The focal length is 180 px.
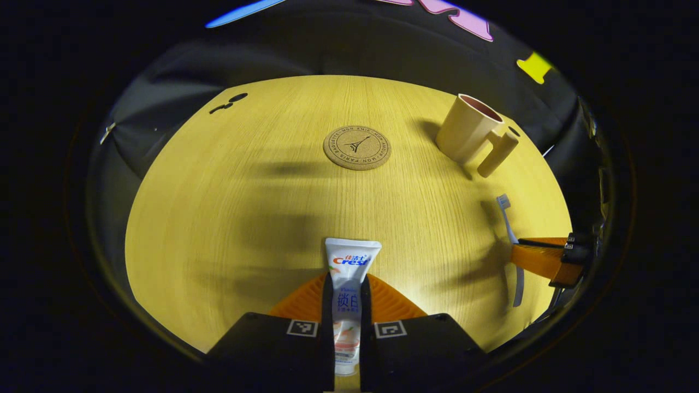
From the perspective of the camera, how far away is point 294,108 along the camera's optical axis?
0.859 feet

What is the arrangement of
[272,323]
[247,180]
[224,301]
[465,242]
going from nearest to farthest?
1. [272,323]
2. [224,301]
3. [465,242]
4. [247,180]

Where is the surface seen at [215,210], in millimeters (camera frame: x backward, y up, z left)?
(-159, -13, 153)

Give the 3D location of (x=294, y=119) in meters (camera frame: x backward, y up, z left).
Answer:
(-0.245, 0.148, 0.088)

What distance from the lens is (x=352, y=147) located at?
21.4cm

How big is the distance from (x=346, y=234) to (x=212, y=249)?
14.5 cm

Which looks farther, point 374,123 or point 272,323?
point 374,123

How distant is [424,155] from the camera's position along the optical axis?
0.222 metres

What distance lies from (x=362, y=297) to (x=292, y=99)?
0.375m

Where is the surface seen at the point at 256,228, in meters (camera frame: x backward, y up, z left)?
(-0.155, -0.032, 0.092)

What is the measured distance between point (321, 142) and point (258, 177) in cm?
9.5

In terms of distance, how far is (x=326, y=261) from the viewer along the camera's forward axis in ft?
0.477

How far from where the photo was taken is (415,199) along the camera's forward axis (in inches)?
7.24

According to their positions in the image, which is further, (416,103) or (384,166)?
(416,103)

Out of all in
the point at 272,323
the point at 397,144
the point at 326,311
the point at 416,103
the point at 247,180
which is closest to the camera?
the point at 272,323

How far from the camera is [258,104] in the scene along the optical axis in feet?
0.897

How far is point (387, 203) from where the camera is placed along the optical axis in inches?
7.05

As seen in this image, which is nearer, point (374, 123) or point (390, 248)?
point (390, 248)

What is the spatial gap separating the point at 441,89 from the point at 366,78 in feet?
0.795

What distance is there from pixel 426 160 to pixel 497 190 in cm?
13.6

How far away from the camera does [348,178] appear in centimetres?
19.1

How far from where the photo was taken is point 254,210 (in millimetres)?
164
